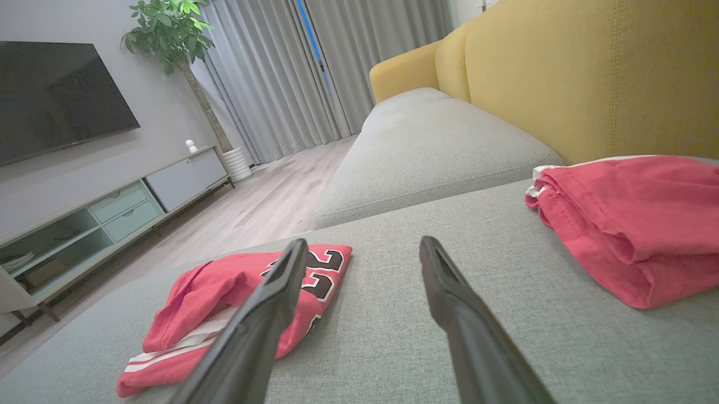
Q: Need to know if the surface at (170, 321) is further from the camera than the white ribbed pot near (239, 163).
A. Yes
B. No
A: B
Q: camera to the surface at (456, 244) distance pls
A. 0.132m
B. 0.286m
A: B
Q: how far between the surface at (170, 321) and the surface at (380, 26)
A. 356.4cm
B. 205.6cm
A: A
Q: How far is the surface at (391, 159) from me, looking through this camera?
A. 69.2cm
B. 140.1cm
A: A
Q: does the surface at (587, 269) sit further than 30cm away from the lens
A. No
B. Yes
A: A
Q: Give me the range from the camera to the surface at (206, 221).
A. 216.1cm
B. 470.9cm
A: A
